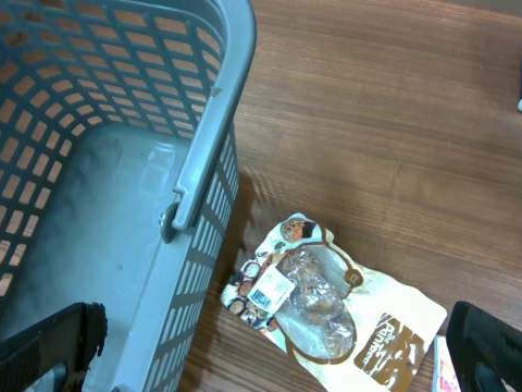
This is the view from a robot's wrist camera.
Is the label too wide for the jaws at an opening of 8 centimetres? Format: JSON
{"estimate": false}
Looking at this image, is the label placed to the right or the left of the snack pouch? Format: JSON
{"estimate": "left"}
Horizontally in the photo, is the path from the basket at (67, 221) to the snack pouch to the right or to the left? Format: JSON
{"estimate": "right"}
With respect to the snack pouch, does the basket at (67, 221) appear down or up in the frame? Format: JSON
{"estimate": "up"}
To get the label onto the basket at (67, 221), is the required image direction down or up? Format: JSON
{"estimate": "up"}
